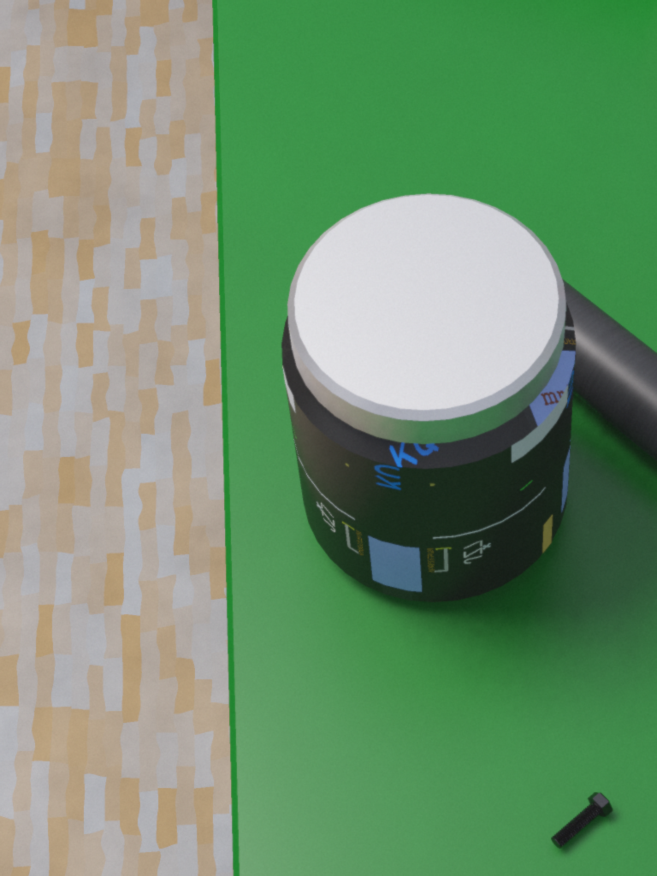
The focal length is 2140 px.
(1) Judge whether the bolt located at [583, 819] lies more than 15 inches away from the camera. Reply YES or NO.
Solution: YES.
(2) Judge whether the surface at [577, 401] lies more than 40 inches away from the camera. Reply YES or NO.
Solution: NO.
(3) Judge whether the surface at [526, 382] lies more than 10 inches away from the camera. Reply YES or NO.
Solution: YES.
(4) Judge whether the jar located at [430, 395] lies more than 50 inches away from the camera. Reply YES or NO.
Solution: NO.
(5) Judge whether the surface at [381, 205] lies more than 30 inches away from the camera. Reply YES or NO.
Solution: NO.
